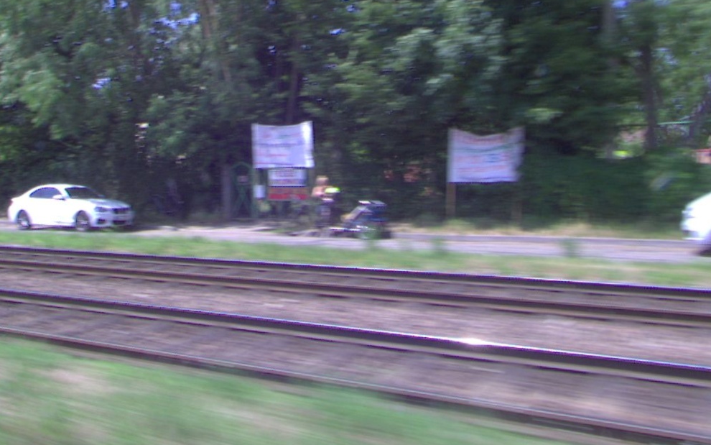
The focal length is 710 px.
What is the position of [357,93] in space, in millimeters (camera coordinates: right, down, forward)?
(41, -3229, 18223)

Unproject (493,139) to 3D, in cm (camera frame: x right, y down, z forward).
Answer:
(357, -209, 1888)

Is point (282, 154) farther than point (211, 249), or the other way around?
point (282, 154)

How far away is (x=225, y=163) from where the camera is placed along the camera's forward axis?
22.4m

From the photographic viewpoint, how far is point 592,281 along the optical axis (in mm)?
9866

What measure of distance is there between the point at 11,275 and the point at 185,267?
2731mm

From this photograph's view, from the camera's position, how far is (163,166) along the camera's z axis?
23.8 metres

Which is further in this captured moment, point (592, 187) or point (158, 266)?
point (592, 187)

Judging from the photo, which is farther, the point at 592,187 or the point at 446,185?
the point at 446,185

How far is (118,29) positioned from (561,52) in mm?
14984

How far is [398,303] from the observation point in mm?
8412

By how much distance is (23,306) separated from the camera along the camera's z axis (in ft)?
27.1

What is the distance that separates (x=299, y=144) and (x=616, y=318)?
15357 millimetres

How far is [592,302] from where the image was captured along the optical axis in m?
8.78

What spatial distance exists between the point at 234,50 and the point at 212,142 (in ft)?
12.0

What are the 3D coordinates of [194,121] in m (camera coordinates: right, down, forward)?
(-4.99, -3.00, 21.47)

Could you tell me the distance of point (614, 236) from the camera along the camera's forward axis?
16.3 meters

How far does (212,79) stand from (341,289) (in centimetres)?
1640

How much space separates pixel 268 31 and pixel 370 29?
23.3ft

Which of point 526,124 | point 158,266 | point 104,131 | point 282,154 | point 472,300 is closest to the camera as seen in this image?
point 472,300

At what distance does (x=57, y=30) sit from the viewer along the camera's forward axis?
75.0 ft

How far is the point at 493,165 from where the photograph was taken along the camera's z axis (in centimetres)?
1872

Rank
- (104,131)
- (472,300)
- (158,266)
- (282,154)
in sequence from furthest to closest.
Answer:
(104,131) > (282,154) > (158,266) > (472,300)
